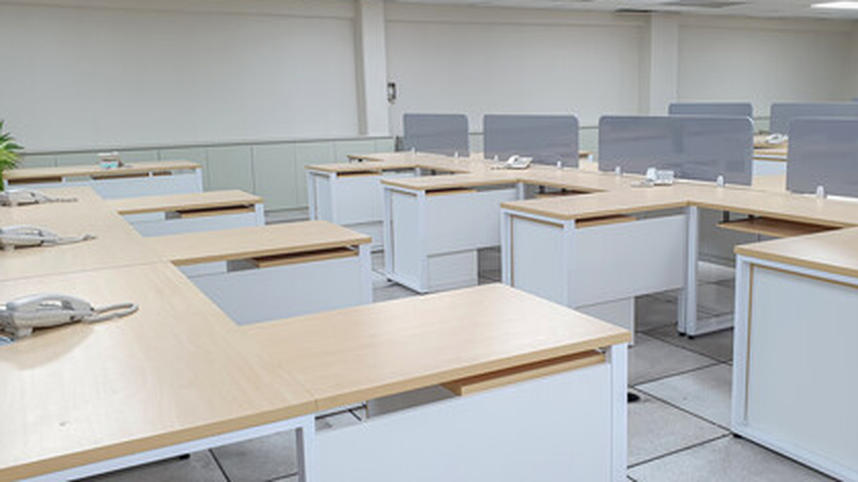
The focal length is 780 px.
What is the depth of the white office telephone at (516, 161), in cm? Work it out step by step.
Edges: (497, 162), (532, 163)
Actual span across the line of sight: about 24.7 cm
Span in pixels = sqrt((532 - 497)^2 + (163 - 162)^2) = 35 px
Depth = focal length * actual span / span in pixels = 780 * 24.7 / 35 = 550.5 cm
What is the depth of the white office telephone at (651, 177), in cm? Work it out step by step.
Edges: (633, 182), (674, 182)
Actual span across the line of sight: about 23.3 cm
Span in pixels = 674 - 633 = 41 px
Depth = focal length * actual span / span in pixels = 780 * 23.3 / 41 = 443.3 cm
